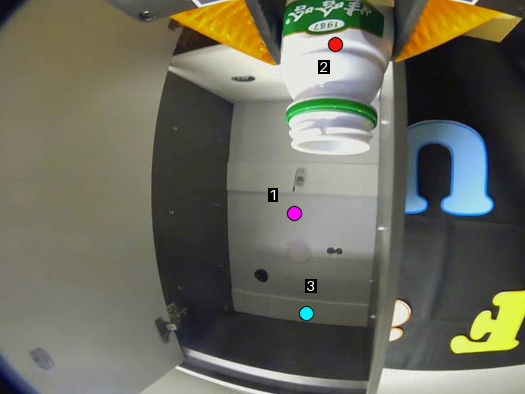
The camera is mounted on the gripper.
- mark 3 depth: 0.626 meters
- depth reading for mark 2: 0.087 meters
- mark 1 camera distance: 0.602 meters
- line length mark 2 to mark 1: 0.529 meters
